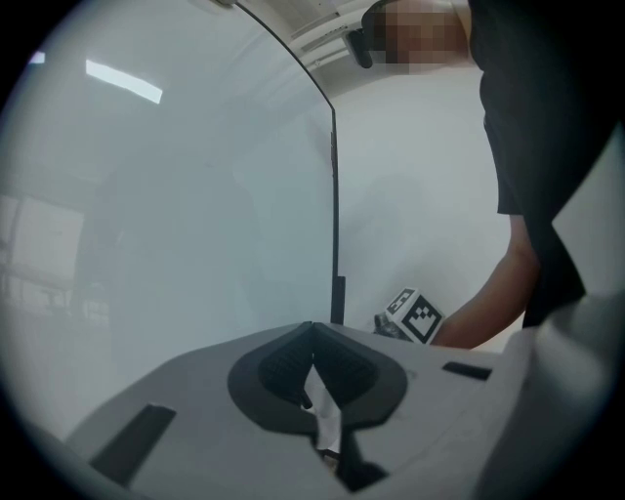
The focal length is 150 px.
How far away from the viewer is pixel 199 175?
107mm

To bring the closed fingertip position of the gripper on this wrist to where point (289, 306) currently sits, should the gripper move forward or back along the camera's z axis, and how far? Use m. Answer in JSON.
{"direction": "forward", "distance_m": 0.090}

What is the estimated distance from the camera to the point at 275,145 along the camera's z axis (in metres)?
0.188

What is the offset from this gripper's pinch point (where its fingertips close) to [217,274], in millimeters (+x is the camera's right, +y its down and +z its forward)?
(-96, -30, 12)

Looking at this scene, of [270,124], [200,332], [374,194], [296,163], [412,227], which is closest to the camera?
[200,332]

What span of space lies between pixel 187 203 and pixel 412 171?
0.818 metres

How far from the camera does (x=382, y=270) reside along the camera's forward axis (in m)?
0.575

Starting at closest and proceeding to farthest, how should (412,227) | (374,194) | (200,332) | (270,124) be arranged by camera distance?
(200,332), (270,124), (412,227), (374,194)

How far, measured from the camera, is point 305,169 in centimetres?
24.8

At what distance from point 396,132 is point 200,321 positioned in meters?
1.064

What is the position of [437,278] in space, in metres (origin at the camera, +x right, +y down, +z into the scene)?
(0.481, 0.112, 0.465)

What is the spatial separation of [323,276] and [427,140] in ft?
2.922

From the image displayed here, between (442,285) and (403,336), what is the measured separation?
45.9 centimetres

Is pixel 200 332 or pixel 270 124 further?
pixel 270 124

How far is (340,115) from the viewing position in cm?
84.5

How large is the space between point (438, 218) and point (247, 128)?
2.291 ft

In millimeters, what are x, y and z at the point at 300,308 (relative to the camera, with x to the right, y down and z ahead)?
(-19, 91, 220)

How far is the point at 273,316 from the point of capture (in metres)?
0.174

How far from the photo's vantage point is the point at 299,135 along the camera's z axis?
23.7cm

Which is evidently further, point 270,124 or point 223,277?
point 270,124

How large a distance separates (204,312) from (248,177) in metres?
0.148

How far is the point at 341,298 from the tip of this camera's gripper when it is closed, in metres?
0.214

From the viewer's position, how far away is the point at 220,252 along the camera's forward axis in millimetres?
125

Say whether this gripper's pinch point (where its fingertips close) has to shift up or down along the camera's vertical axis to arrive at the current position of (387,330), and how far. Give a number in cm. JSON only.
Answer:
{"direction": "down", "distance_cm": 7.3}

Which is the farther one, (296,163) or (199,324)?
(296,163)

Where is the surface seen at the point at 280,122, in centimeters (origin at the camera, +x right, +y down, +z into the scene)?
(-5.2, -21.0, 19.5)

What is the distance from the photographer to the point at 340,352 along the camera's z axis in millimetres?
76
